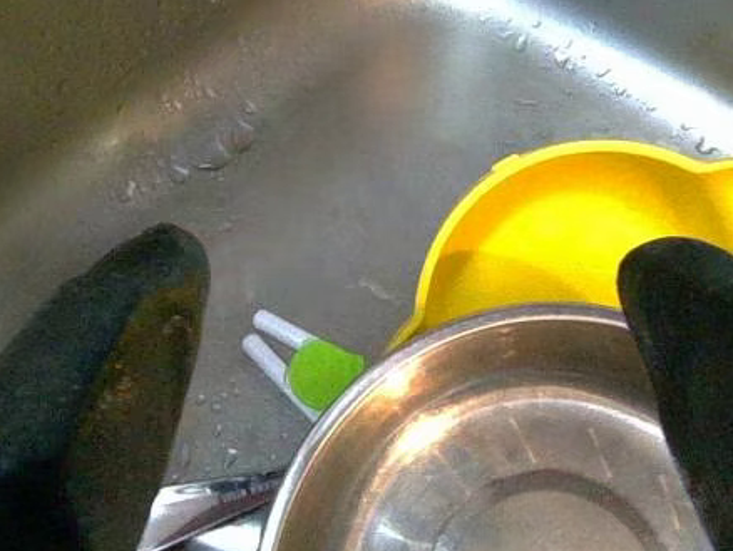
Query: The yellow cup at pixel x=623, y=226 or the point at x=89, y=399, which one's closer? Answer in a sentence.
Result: Of the point at x=89, y=399 and the yellow cup at pixel x=623, y=226, the camera is closer to the point at x=89, y=399.
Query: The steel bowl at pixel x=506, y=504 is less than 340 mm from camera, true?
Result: Yes.
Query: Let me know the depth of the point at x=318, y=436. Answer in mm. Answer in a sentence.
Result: Measured from the camera, the point at x=318, y=436 is 183 mm away.
